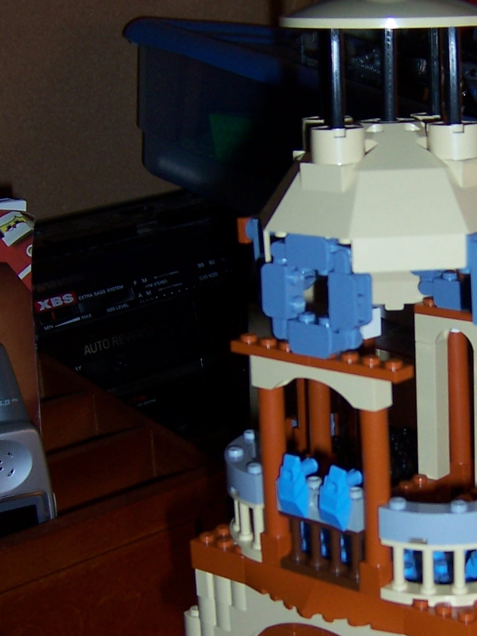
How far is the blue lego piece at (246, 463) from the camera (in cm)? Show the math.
Endpoints: (245, 430), (253, 505)
True span ≈ 2.5 cm
Span in pixels = √((253 - 245)² + (505 - 430)²) = 75 px
Focal length ≈ 1350 px
Depth = focal length · true span / span in pixels = 1350 · 2.5 / 75 = 45.0 cm
